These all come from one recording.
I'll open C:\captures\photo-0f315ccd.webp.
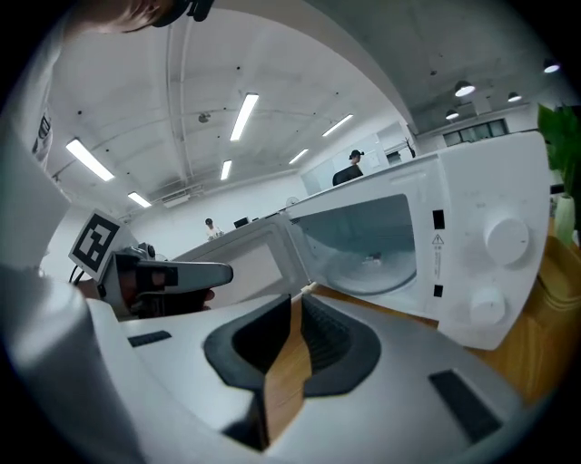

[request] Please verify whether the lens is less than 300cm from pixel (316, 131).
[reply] no
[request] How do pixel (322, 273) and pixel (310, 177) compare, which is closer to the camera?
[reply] pixel (322, 273)
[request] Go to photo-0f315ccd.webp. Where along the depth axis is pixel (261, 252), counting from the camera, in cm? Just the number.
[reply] 34.0
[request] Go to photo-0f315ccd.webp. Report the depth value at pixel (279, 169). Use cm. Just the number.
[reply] 509.6
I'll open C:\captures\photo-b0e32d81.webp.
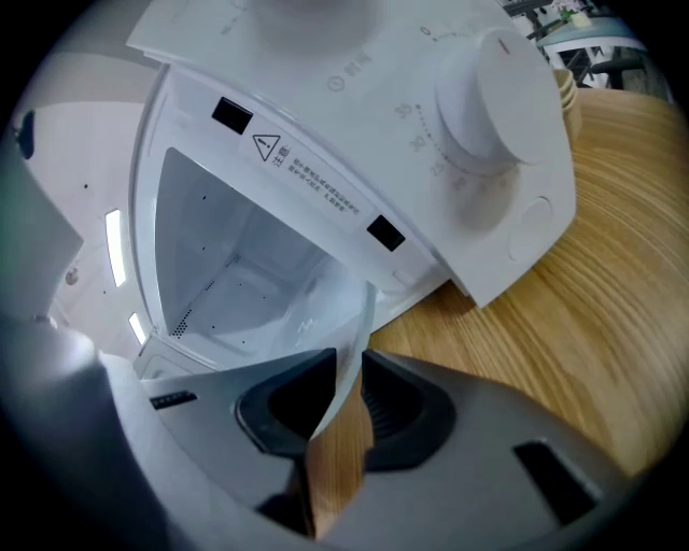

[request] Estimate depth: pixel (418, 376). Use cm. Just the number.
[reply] 6.2
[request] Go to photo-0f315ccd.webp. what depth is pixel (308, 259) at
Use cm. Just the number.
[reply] 38.4
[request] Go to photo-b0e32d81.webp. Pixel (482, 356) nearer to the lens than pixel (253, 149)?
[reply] no
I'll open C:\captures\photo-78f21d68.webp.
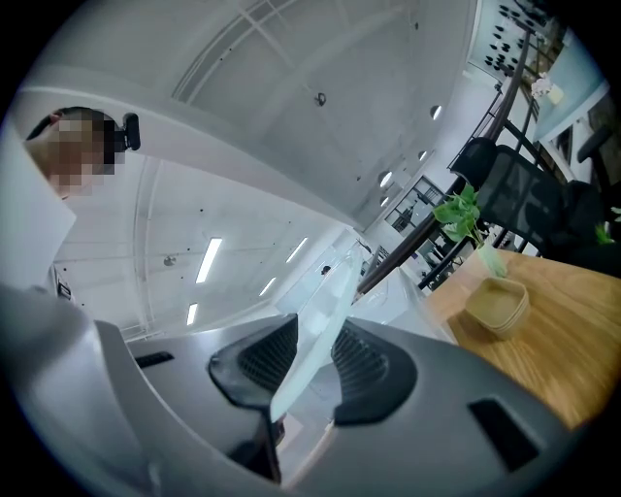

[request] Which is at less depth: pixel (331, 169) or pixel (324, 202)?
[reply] pixel (324, 202)
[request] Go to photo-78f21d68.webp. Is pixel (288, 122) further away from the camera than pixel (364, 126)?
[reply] no
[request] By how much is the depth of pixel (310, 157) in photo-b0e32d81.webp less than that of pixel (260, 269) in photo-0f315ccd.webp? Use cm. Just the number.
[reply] 27.7
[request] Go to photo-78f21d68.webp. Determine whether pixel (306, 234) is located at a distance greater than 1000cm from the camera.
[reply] no
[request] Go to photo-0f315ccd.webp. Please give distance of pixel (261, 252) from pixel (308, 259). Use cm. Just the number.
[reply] 13.3
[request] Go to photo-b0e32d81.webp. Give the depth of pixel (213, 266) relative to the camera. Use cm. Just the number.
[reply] 26.6
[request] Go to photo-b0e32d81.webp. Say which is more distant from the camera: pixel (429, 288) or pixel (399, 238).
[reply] pixel (429, 288)
